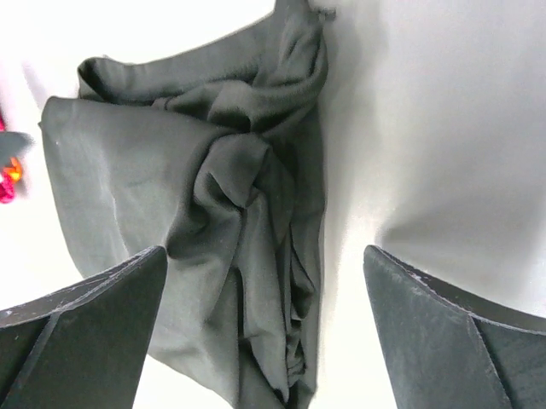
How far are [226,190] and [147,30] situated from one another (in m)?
0.14

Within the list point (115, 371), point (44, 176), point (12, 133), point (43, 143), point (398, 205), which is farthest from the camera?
point (44, 176)

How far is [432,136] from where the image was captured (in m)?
0.12

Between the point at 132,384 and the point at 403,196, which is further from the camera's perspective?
the point at 403,196

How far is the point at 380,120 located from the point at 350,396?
0.16m

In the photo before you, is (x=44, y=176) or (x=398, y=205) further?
(x=44, y=176)

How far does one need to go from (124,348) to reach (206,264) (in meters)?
0.05

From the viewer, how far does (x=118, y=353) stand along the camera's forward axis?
101mm

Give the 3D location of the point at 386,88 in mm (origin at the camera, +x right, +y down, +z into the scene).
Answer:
(44, -46, 128)

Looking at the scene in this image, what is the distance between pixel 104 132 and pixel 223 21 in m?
0.09

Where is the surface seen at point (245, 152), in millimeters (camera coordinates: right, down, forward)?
(-11, -21, 127)

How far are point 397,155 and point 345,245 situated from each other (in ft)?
0.17

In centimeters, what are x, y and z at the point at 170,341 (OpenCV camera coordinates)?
(-6.1, 8.0, 19.7)

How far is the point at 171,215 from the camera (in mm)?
149

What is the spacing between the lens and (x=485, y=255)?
4.97 inches

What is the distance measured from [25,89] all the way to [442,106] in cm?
38.5

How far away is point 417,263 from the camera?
0.14 m

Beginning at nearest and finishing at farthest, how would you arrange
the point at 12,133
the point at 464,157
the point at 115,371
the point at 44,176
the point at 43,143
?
1. the point at 115,371
2. the point at 464,157
3. the point at 43,143
4. the point at 12,133
5. the point at 44,176

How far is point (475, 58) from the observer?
108 mm

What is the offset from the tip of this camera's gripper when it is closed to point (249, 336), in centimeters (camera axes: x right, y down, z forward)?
(-0.9, 4.9, 2.9)

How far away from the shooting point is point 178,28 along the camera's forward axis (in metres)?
0.18

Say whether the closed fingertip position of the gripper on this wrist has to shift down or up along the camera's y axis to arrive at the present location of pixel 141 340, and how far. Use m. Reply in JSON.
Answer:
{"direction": "down", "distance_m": 0.027}

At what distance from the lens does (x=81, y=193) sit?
0.793 ft

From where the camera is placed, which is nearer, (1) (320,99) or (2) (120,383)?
(2) (120,383)

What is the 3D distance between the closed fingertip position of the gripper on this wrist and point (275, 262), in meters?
0.009

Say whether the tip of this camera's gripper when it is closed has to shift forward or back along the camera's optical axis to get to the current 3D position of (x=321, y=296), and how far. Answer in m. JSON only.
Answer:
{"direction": "forward", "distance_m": 0.036}

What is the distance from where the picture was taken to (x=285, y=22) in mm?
141
